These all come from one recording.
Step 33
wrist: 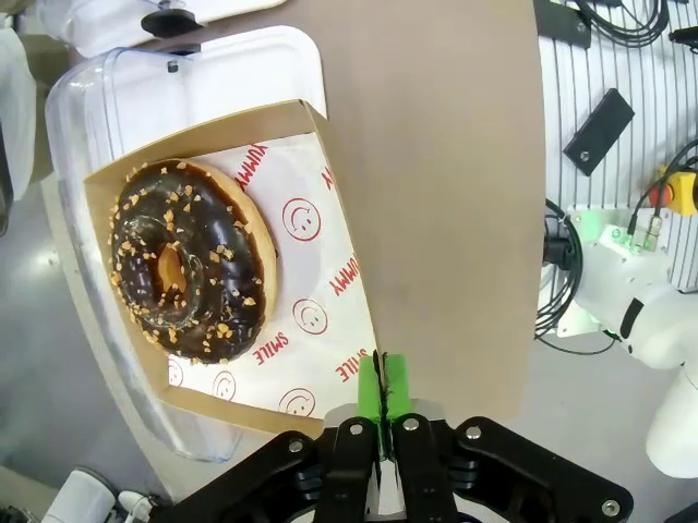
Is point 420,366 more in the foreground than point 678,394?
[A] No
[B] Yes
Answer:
A
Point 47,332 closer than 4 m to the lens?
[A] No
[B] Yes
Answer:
B
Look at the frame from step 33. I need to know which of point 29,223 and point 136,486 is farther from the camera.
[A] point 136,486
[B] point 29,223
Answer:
A
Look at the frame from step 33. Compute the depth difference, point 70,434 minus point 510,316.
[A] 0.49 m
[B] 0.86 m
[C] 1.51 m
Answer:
C
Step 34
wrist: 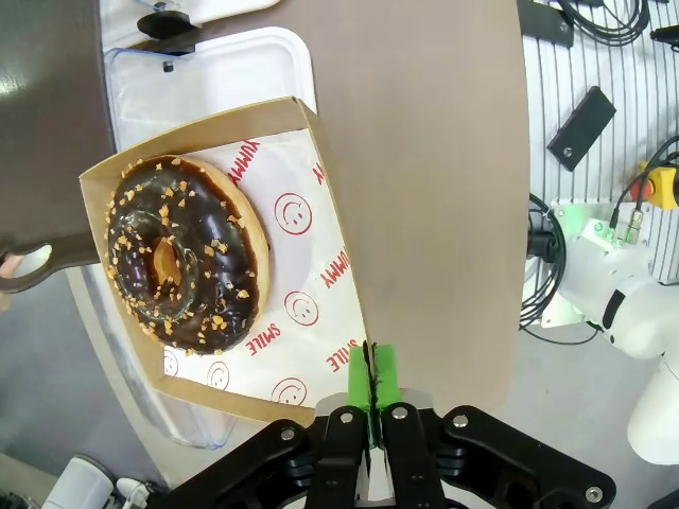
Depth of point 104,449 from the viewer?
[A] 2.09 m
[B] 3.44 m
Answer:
A
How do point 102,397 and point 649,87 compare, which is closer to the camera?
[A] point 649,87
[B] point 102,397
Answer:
A
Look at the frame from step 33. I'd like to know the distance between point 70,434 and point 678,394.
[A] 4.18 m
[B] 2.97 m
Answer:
B
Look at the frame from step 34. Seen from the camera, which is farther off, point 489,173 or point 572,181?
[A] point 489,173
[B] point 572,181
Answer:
B
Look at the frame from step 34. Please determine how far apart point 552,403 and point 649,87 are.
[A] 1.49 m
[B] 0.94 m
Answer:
A
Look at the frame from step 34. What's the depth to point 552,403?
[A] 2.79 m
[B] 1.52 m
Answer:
B
